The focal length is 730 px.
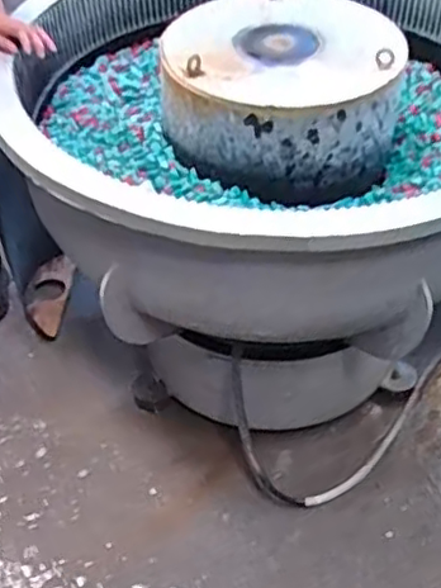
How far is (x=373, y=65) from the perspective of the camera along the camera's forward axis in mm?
1390

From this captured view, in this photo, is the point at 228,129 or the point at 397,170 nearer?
the point at 228,129

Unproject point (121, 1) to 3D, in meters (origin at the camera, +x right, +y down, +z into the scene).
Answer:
(-0.218, -0.632, 1.754)

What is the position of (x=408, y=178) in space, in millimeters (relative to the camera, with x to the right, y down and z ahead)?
(369, -221, 1478)

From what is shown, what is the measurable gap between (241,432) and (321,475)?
21.1 centimetres

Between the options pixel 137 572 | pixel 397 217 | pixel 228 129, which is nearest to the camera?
pixel 397 217

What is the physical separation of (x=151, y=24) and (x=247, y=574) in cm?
125.4

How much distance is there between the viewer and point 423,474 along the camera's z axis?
162.8 centimetres

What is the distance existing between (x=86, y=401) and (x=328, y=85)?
3.014 ft

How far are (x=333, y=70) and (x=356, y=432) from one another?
806mm

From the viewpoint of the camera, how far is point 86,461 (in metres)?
1.664

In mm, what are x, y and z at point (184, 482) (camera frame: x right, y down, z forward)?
(-82, 426, 1614)

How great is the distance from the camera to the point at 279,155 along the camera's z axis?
1.343 metres

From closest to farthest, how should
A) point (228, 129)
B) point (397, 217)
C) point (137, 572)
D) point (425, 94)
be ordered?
point (397, 217) → point (228, 129) → point (137, 572) → point (425, 94)

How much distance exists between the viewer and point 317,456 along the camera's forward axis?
65.55 inches

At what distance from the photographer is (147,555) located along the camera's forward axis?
4.857 ft

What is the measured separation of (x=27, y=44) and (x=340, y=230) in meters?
0.720

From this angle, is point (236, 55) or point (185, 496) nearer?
point (236, 55)

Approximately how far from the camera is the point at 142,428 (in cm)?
173.8

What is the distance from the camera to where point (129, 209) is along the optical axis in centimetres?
116.6

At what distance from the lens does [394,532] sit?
1.521m

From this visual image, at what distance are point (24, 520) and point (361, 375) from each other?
2.663ft

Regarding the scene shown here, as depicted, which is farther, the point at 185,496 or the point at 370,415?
the point at 370,415
